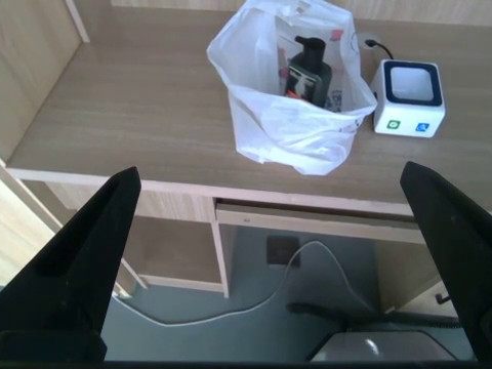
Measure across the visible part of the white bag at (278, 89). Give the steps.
True size ≈ 21.0 cm
Edges: (230, 103), (359, 67)
Size in the image = √((359 - 230)² + (103 - 67)²) = 134 px
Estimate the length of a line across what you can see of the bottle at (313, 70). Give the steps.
True size ≈ 6.4 cm
Edges: (289, 65), (332, 75)
Size in the image = √((332 - 289)² + (75 - 65)²) = 44 px
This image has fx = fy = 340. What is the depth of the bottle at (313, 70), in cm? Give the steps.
Distance from the camera = focal length × true size / size in the image = 340 × 6.4 / 44 = 49.5 cm
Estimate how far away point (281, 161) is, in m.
0.467
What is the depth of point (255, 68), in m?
0.582
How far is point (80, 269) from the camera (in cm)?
8.7
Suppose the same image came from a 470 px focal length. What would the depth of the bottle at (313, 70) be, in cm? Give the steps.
Distance from the camera = focal length × true size / size in the image = 470 × 6.4 / 44 = 68.4 cm
